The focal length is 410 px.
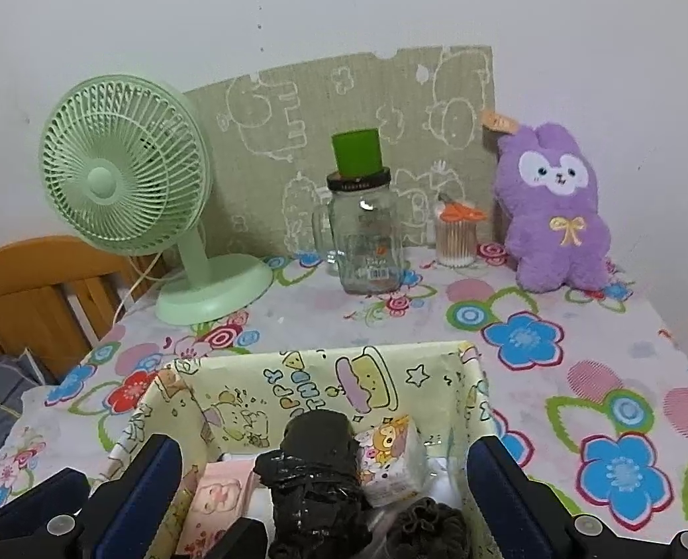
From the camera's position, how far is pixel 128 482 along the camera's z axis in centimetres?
7.8

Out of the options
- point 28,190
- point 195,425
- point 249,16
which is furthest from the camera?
point 28,190

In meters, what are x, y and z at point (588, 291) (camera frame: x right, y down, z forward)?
(0.286, 0.006, 0.417)

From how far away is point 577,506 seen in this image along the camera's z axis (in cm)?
20.0

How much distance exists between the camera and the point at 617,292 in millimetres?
407

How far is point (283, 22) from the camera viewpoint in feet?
1.531

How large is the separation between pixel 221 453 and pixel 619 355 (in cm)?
35.8

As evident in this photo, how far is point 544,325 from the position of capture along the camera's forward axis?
375 millimetres

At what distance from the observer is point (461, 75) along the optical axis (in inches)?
18.55

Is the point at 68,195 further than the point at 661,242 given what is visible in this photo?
No

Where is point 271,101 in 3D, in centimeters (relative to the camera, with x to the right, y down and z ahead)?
(-9.7, -24.9, 52.4)

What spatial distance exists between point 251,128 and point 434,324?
0.371 metres

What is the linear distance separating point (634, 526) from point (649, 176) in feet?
1.673

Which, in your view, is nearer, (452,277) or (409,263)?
(452,277)

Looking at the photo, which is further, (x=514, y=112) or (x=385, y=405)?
(x=514, y=112)

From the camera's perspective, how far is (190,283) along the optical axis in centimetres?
53.4

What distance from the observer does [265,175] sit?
0.577 meters

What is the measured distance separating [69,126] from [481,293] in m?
0.486

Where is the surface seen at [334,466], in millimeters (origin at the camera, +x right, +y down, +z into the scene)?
(-4, 90, 183)

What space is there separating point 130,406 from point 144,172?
9.29 inches

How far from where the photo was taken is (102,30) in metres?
0.477

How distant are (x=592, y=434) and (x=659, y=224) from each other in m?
0.451

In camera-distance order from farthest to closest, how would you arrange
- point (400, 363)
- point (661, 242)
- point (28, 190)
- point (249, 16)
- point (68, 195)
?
point (28, 190), point (661, 242), point (249, 16), point (68, 195), point (400, 363)
